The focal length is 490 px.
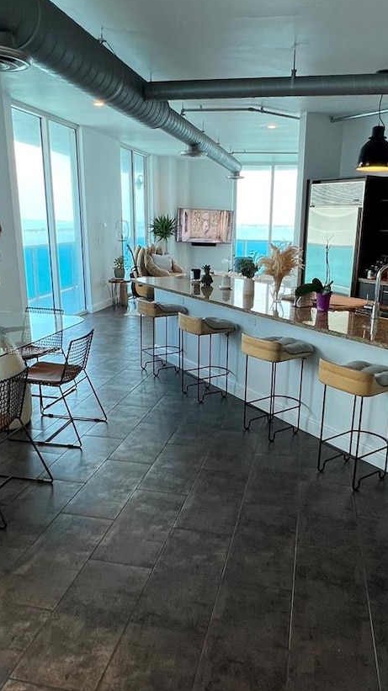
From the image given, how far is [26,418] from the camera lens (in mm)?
4101

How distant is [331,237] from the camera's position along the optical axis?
22.0 feet

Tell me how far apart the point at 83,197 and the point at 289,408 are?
5.84m

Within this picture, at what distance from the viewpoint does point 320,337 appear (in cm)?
386

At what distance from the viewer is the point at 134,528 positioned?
2717 mm

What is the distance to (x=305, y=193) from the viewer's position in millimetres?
7085

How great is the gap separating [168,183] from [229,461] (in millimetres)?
9899

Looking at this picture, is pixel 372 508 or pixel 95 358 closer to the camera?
pixel 372 508

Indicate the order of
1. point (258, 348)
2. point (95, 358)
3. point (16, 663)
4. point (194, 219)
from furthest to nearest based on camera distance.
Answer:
point (194, 219), point (95, 358), point (258, 348), point (16, 663)

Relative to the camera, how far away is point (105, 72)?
3711mm

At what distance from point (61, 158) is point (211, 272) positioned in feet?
11.8

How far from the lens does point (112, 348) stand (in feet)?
21.1

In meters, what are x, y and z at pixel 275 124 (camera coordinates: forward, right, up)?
(7.77, 1.31, 3.50)

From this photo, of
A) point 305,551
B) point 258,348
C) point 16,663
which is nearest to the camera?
point 16,663

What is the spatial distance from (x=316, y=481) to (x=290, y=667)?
1.46 meters

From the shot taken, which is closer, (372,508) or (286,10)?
(372,508)

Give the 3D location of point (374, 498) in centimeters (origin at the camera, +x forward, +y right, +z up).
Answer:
(300, 114, -96)

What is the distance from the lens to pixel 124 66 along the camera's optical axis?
13.6 ft

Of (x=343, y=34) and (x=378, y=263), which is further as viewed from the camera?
(x=378, y=263)

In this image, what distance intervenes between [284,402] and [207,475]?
4.21 ft

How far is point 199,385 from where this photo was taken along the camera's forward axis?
493 centimetres

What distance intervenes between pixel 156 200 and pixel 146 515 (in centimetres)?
1024

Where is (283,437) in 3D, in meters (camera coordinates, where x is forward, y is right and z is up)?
(3.91, 0.72, -0.74)
